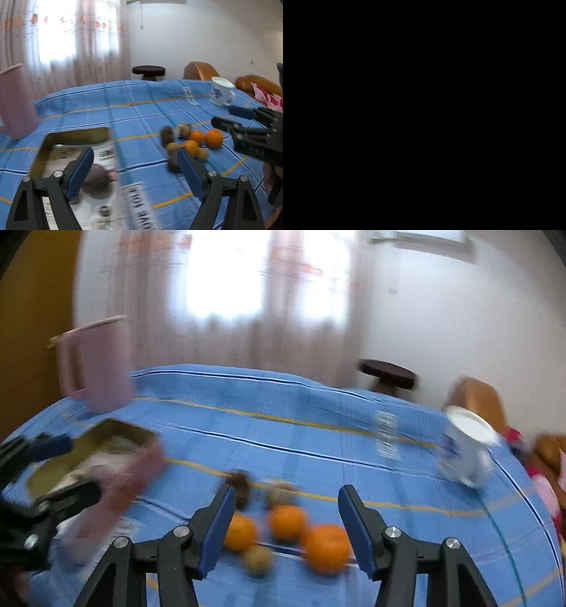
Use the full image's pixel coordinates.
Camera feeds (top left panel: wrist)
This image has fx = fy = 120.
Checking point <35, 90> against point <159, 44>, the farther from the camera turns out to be point <159, 44>.
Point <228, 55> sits 1930 mm from the camera.
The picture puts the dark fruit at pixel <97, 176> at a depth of 144 mm.
